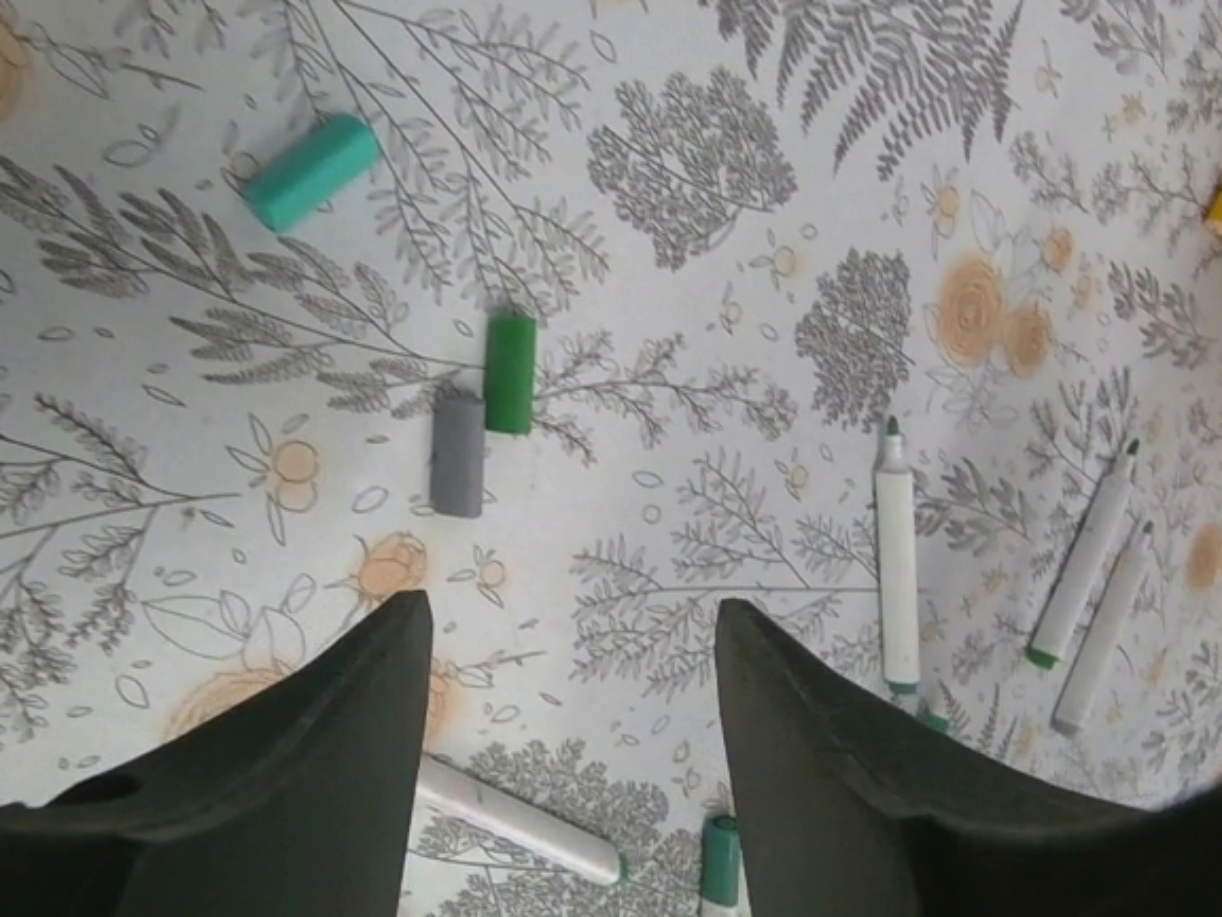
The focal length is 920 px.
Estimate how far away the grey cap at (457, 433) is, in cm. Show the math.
Actual span ~ 3.4 cm
Endpoints: (457, 387), (457, 516)
Span in pixels = 516 - 387 = 129 px
Distance from the camera = focal length * actual span / span in pixels = 920 * 3.4 / 129 = 24.2 cm
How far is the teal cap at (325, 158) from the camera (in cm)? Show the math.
Actual span ~ 3.2 cm
Endpoints: (256, 213), (368, 125)
Span in pixels = sqrt((368 - 256)**2 + (213 - 125)**2) = 142 px
Distance from the camera = focal length * actual span / span in pixels = 920 * 3.2 / 142 = 20.7 cm
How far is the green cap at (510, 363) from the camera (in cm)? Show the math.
Actual span ~ 3.2 cm
Endpoints: (510, 310), (510, 434)
Span in pixels = 434 - 310 = 124 px
Distance from the camera = focal length * actual span / span in pixels = 920 * 3.2 / 124 = 23.7 cm
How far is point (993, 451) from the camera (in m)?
0.369
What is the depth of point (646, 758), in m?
0.302
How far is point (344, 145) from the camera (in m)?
0.201
